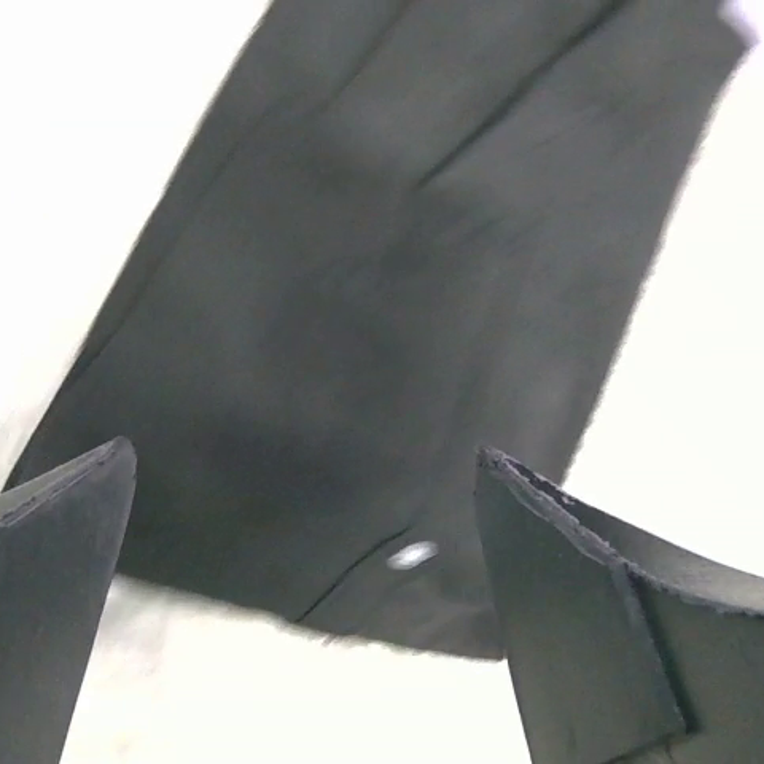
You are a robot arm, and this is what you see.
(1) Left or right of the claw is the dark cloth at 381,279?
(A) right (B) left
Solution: (A) right
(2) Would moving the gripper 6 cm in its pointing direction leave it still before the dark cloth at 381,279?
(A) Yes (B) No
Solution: (A) Yes
